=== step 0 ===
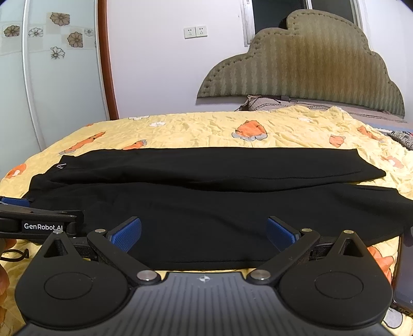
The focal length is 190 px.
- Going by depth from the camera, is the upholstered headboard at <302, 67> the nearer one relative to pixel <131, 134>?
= no
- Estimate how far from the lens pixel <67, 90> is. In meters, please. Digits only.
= 0.943
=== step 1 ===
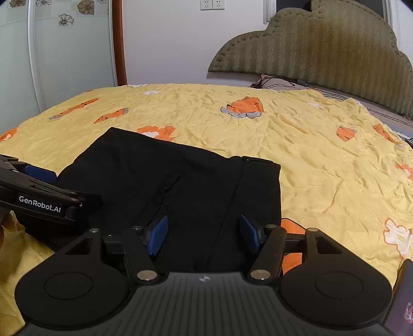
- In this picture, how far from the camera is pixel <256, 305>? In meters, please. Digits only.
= 0.043
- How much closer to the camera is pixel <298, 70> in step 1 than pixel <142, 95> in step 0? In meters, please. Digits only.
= 0.350
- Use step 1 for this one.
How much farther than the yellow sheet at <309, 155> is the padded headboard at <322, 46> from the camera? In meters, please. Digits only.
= 0.649
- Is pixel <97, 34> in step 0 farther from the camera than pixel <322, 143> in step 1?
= yes
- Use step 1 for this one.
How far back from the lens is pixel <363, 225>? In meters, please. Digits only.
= 0.159
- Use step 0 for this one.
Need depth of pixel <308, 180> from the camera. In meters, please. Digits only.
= 0.293
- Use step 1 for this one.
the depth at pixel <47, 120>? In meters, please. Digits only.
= 0.469
